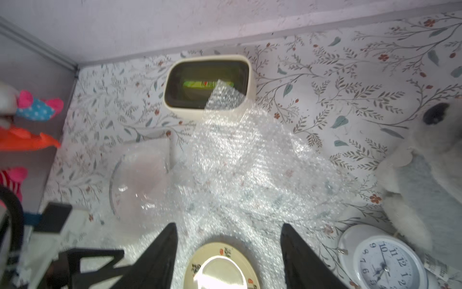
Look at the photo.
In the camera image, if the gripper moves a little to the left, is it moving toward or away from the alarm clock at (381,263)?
away from

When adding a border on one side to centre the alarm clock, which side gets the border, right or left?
right

